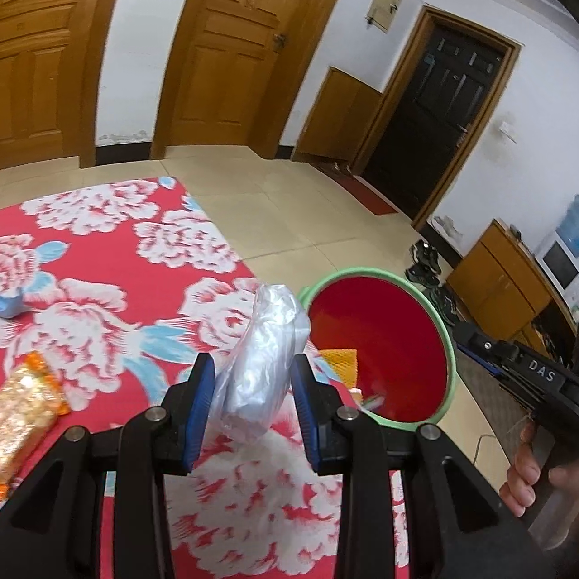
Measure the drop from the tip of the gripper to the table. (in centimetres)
The drop is 7.6 centimeters.

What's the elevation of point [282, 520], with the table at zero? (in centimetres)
It's 0.0 centimeters up.

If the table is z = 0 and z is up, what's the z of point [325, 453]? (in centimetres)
It's 12.0 centimeters up.

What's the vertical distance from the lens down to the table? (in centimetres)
It's 19.1 centimeters up.

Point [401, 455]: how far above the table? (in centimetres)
It's 12.7 centimeters up.

